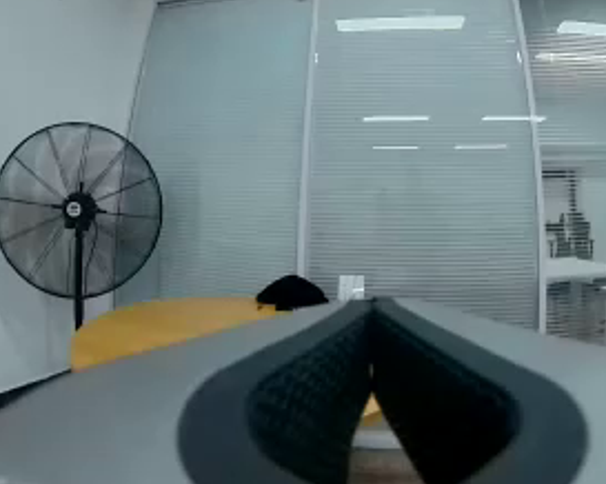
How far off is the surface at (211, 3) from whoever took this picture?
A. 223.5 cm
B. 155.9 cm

B. 155.9 cm

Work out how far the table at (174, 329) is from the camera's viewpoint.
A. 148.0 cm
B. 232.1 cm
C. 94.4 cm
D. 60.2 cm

C. 94.4 cm

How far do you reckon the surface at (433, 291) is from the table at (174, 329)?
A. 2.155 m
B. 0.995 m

B. 0.995 m

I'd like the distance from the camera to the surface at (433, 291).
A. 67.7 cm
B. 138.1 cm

B. 138.1 cm

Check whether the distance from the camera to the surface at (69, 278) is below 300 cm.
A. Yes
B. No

A. Yes

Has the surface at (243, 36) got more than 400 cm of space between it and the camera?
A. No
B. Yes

A. No

